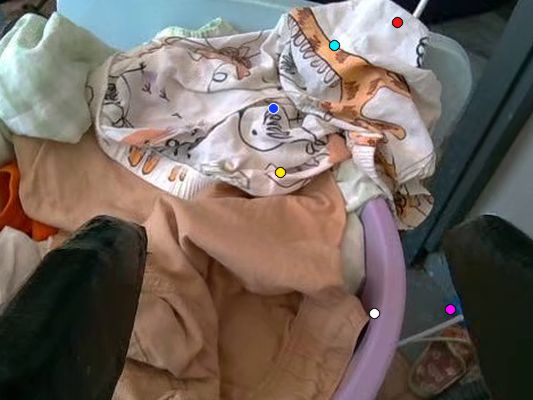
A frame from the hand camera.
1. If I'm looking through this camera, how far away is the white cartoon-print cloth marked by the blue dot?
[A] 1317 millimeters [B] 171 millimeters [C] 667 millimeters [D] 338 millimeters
D
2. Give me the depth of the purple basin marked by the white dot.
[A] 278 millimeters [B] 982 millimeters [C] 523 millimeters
A
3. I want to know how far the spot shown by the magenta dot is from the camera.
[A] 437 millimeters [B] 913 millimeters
B
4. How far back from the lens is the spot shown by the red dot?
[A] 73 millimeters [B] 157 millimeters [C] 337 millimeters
C
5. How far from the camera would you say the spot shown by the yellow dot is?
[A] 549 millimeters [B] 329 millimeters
B
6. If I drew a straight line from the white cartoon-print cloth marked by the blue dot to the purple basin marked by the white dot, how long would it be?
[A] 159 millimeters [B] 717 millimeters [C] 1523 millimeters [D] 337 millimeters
A
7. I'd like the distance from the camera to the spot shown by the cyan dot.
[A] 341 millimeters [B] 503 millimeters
A
